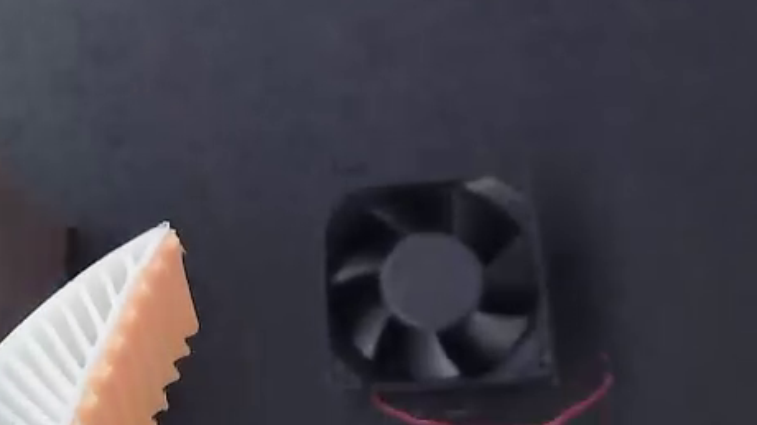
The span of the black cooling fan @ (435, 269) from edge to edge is 8.9 centimetres.
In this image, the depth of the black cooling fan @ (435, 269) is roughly 37.0 centimetres.
